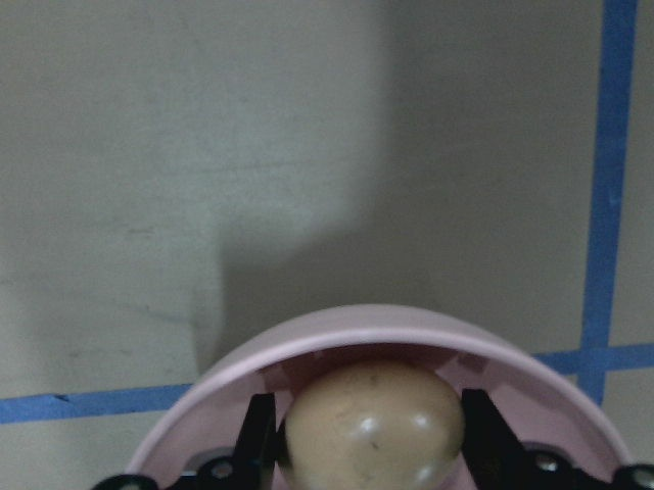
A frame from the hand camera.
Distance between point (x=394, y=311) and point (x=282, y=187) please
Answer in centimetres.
5 centimetres
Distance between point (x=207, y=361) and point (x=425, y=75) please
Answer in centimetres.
12 centimetres
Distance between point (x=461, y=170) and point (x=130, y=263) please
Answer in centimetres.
11 centimetres
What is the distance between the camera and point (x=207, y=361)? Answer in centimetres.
16 centimetres
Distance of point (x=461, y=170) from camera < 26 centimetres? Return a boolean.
true
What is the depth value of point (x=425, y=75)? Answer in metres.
0.14 metres
